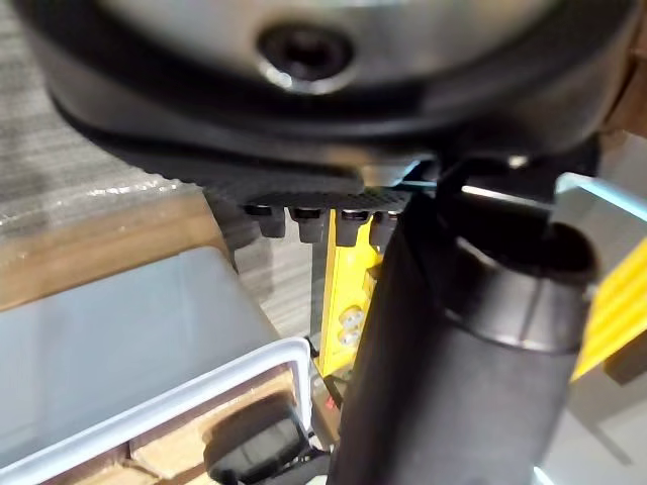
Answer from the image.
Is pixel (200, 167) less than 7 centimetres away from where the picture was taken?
Yes

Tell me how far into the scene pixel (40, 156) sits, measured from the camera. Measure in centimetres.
55.8 centimetres

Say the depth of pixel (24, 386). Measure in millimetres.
430 millimetres

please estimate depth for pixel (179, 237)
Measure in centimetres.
62.4 centimetres

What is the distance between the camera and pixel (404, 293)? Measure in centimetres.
5.3 centimetres

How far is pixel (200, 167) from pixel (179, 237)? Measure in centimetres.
64.0 centimetres

